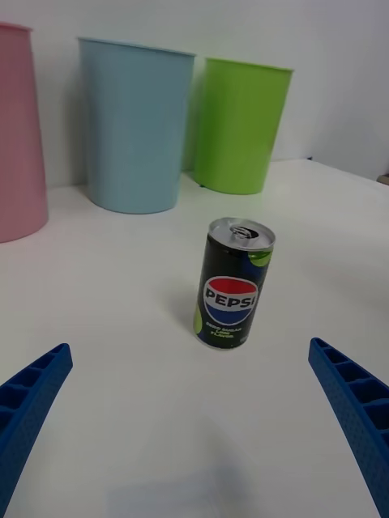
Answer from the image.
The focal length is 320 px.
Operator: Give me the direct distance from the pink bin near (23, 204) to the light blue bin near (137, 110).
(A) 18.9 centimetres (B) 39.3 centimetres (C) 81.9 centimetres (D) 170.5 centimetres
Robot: A
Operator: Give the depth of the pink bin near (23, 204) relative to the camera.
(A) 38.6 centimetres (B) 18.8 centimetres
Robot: A
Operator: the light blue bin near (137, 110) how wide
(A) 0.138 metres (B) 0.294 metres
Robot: A
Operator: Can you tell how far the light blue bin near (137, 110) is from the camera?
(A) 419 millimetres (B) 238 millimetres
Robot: A
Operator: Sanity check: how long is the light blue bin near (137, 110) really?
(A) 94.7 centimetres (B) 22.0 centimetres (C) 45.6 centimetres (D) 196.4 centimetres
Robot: B
